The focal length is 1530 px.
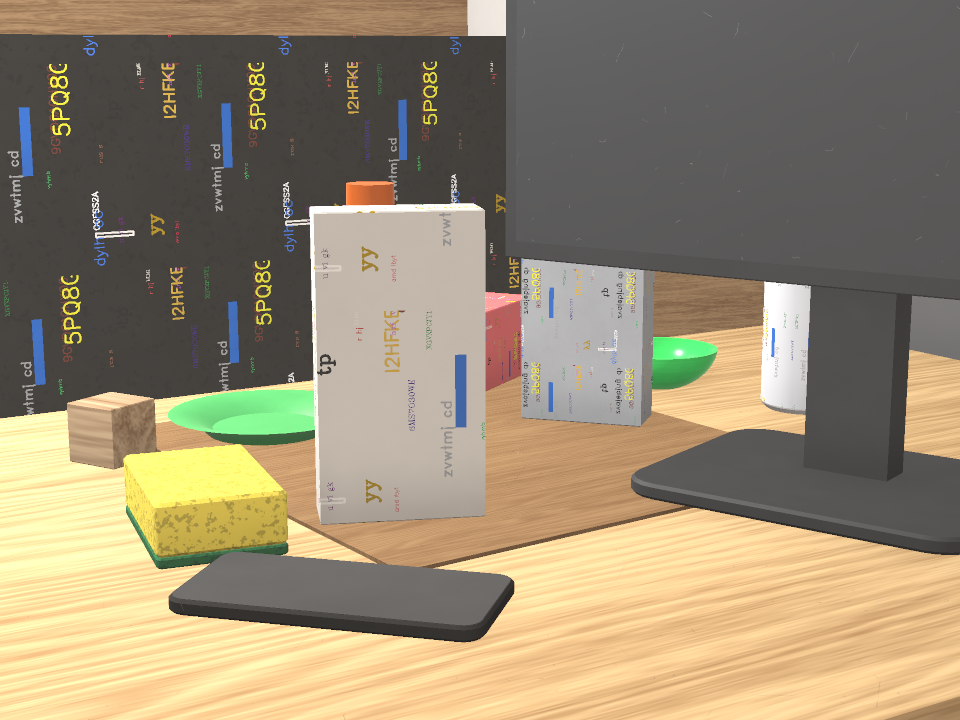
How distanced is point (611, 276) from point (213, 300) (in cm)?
55.9

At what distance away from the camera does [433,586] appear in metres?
0.764

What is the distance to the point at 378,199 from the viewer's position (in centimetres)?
94.1

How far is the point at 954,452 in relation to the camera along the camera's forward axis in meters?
1.049

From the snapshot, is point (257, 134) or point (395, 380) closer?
point (395, 380)

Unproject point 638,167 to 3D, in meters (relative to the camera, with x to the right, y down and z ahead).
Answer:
(0.102, -0.124, 0.992)

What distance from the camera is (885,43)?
0.881 meters

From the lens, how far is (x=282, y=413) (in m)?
1.139

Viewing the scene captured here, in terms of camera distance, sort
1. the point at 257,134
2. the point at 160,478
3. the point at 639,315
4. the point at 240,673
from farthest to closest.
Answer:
the point at 257,134 > the point at 639,315 > the point at 160,478 > the point at 240,673

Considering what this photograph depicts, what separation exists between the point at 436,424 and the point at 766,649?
0.255m

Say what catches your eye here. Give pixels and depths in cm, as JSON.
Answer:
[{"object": "cube", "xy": [110, 429], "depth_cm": 100.5}, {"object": "box", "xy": [399, 361], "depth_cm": 87.1}]

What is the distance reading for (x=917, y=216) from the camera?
885 millimetres

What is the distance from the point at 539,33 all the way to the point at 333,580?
1.401ft

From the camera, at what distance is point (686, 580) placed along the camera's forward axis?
2.613ft

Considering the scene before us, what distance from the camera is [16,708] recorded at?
0.643 metres

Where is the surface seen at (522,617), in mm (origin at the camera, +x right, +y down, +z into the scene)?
(21, 125, 745)

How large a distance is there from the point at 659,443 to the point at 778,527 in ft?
0.625

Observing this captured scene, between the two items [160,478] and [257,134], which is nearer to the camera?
[160,478]
